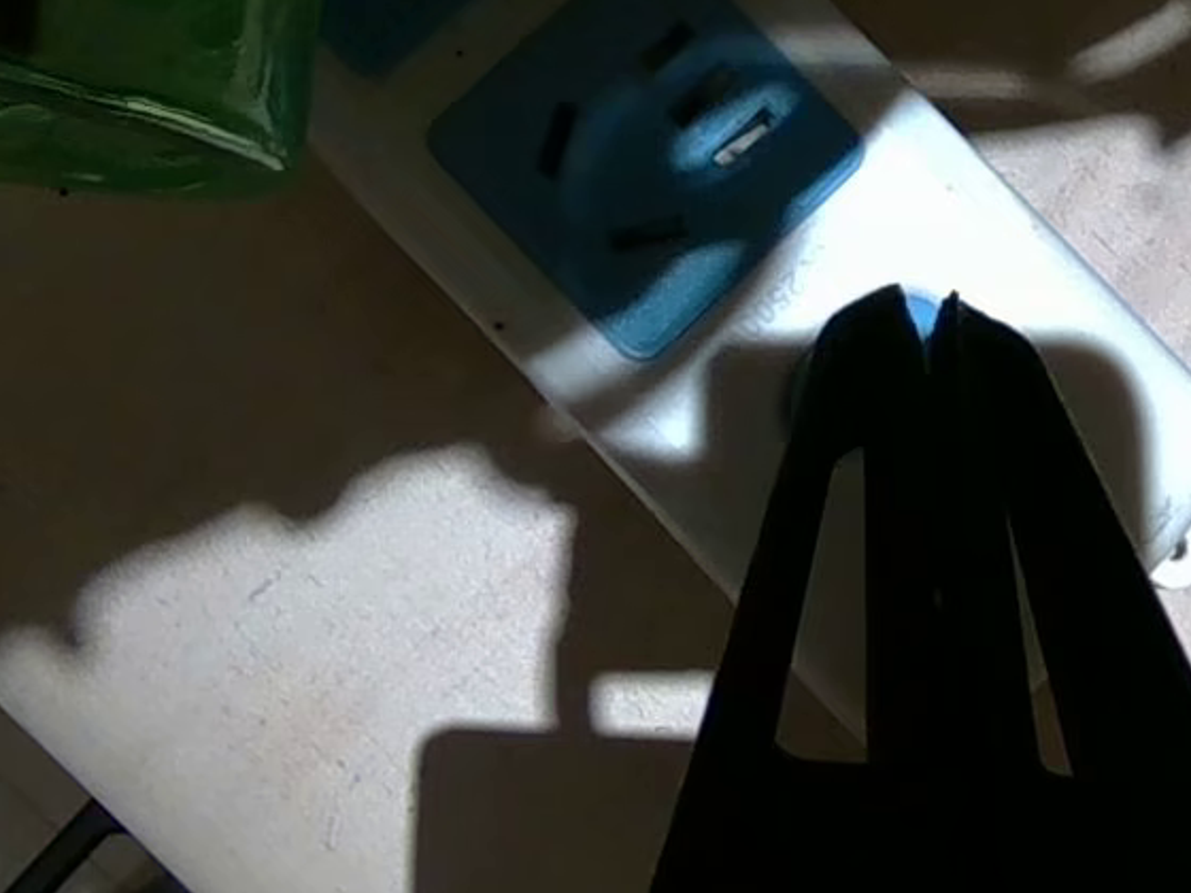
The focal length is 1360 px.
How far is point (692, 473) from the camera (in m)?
0.141
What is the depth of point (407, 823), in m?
0.182
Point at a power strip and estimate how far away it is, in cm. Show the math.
Pixel: (626, 132)
Edge pixels: (519, 366), (861, 36)
Apparent size = √((861 − 519)² + (366 − 36)²) = 475 px
Real size ≈ 4.9 cm
Distance from the camera = focal length × real size ÷ apparent size = 1360 × 4.9 ÷ 475 = 14.0 cm
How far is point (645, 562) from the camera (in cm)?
18.3
